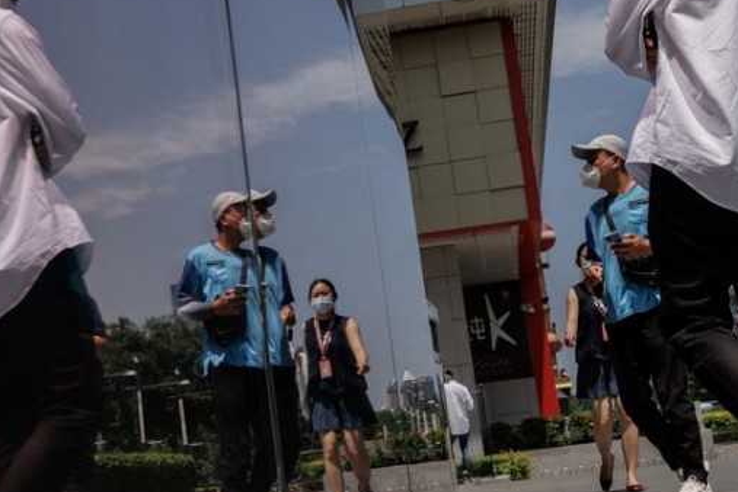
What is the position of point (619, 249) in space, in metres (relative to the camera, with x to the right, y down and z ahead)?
(1.13, 0.02, 6.62)

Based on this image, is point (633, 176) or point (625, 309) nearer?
point (633, 176)

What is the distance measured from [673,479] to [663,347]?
4429 mm

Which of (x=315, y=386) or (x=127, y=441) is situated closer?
(x=127, y=441)

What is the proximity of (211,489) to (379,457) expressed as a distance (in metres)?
2.02

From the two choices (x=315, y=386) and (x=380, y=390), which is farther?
(x=380, y=390)

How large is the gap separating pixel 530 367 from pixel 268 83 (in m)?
30.0

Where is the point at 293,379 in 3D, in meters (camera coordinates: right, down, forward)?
(-0.14, 0.24, 2.67)

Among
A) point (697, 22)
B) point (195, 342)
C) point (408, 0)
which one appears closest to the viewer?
point (195, 342)

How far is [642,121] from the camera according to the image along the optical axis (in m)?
3.82

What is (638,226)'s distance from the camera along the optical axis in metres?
7.49

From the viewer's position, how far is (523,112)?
2325 centimetres

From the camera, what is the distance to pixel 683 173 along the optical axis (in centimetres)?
361

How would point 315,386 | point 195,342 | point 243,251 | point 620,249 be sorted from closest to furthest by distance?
point 195,342, point 243,251, point 315,386, point 620,249

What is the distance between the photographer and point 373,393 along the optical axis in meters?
4.05

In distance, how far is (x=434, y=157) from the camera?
76.5 ft

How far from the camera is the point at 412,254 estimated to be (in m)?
6.63

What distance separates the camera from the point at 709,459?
17942 millimetres

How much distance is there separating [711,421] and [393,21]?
83.4 ft

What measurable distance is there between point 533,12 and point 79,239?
2200cm

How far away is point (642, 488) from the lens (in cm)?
982

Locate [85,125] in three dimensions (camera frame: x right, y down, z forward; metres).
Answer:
(-0.29, -0.12, 1.50)

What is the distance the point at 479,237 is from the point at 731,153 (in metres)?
21.7
